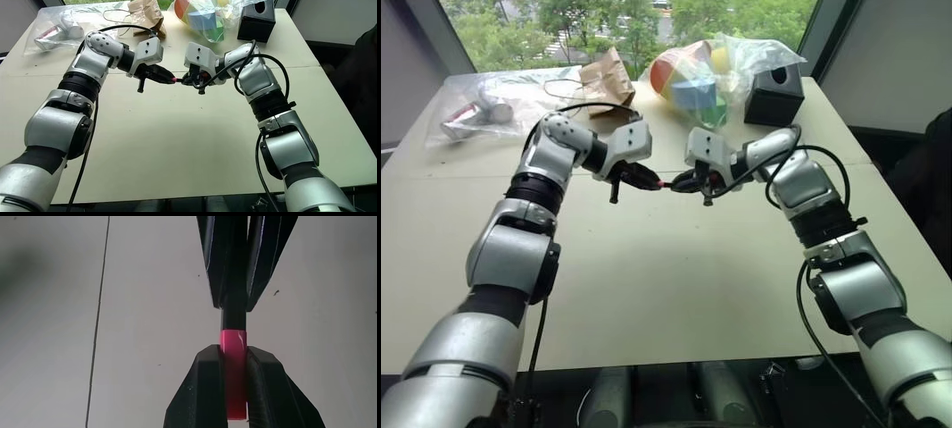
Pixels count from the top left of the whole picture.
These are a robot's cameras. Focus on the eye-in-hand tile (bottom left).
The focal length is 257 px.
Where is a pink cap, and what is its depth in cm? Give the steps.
Location: (234, 371)
Edges: (233, 329), (233, 419)
Span in pixels = 419 − 329 = 90 px
True span ≈ 3.3 cm
Depth = focal length × true span / span in pixels = 257 × 3.3 / 90 = 9.4 cm
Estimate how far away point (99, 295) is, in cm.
24.7
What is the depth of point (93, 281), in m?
0.256
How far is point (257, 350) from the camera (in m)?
0.088
